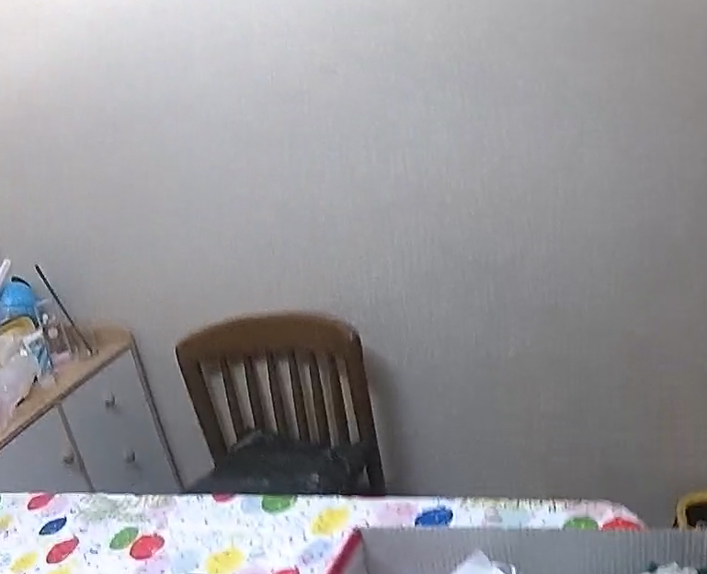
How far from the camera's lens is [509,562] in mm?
432

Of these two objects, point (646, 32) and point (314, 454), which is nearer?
point (646, 32)

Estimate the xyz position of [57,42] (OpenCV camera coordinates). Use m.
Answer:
(-0.665, -0.568, 1.370)

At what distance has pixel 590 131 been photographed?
1167 mm

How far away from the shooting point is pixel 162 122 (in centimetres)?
136.2

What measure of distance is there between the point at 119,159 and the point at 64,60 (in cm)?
27.8

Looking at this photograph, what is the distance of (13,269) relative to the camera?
1545 mm

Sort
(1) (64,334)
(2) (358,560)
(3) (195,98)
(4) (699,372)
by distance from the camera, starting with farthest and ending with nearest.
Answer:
(1) (64,334) > (3) (195,98) > (4) (699,372) > (2) (358,560)

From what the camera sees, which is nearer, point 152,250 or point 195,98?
point 195,98

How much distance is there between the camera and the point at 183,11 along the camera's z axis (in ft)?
4.232

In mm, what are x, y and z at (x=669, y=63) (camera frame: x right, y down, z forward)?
(543, -426, 1096)

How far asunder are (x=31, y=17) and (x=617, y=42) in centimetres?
123.3

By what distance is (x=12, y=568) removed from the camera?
27.67 inches

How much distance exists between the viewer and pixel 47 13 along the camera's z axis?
1.357 m

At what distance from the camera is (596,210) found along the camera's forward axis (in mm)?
1203

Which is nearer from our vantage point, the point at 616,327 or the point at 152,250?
the point at 616,327

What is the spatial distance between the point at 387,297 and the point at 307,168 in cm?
29.8

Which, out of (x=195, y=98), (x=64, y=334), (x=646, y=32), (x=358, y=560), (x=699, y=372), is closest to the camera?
(x=358, y=560)

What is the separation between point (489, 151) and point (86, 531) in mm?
914

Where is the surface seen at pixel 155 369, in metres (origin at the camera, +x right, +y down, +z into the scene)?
(-0.457, 0.175, 1.530)

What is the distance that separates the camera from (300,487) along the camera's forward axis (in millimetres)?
1217

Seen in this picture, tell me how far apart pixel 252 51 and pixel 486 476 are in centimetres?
99.8

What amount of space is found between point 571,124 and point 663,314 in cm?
40.0
